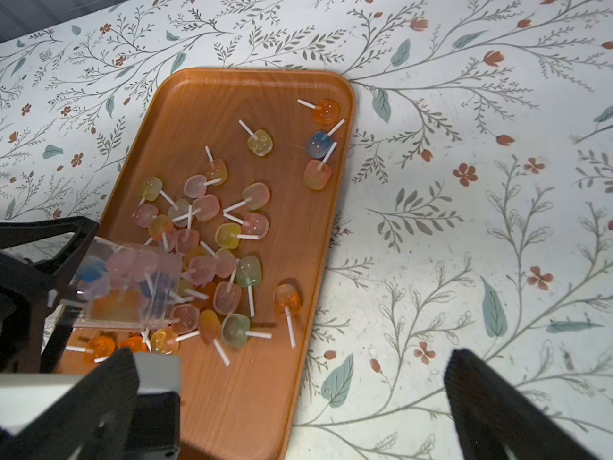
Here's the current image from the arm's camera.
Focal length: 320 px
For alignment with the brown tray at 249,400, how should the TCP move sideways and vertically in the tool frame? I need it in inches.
1.3 to the left; 5.4 down
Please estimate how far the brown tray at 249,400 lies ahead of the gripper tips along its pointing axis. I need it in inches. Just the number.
3.0
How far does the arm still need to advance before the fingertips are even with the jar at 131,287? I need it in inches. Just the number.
3.7
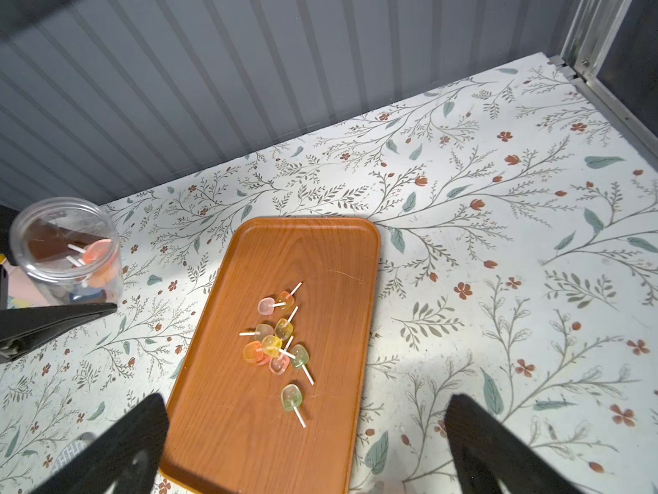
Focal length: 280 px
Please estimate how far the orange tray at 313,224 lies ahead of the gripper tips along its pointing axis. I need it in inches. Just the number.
12.2
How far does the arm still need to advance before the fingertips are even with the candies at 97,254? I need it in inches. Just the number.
4.2
